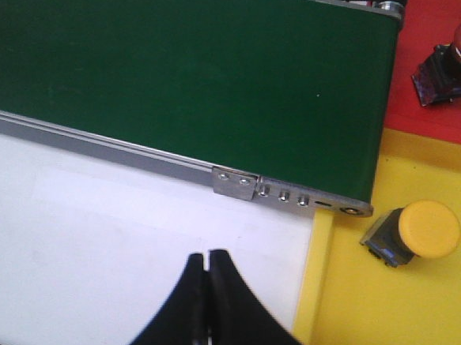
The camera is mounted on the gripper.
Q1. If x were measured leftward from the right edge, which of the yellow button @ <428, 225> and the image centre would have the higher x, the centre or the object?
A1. the centre

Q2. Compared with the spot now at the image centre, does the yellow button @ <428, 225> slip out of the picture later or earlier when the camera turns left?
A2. earlier

